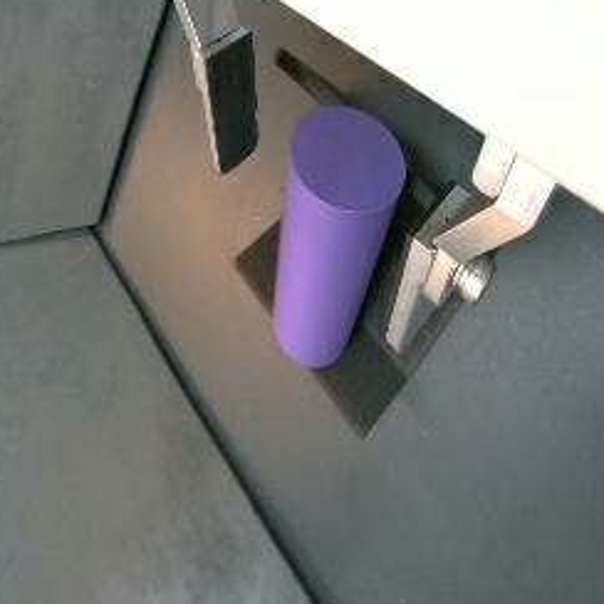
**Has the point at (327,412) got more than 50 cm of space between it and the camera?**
no

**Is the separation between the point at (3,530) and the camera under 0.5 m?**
yes

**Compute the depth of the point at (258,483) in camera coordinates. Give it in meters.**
It's about 0.314 m away.

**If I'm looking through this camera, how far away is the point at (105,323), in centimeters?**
I'd say 35.8 cm.

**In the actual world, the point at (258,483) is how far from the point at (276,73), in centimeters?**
Around 23.8 cm.

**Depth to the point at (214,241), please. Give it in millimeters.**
About 315 mm from the camera.

